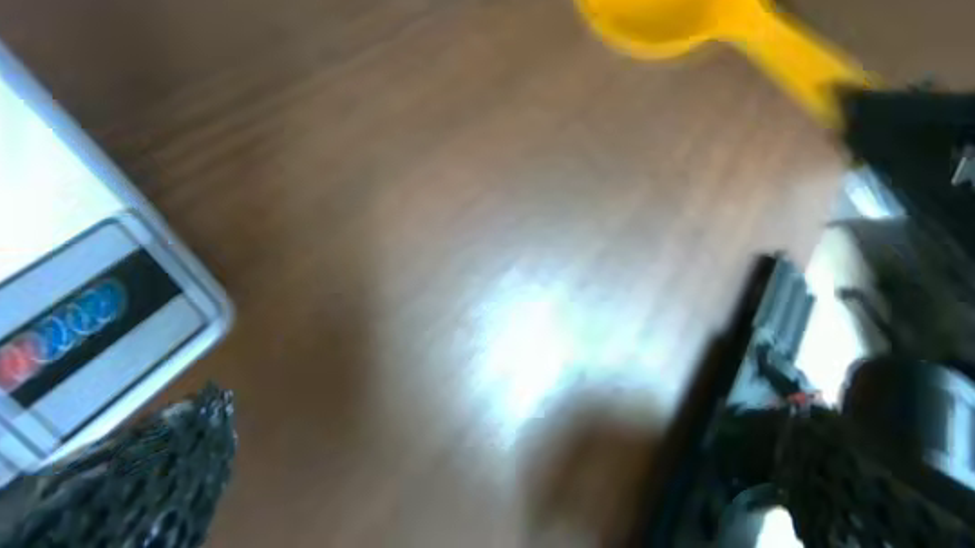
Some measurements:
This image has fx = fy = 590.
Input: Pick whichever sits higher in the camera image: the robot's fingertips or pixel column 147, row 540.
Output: the robot's fingertips
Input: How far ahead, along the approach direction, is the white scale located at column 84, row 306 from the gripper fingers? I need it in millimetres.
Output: 105 mm
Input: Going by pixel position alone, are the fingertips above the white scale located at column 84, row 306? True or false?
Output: false
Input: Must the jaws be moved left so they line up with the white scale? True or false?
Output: true
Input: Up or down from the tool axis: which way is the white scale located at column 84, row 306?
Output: down
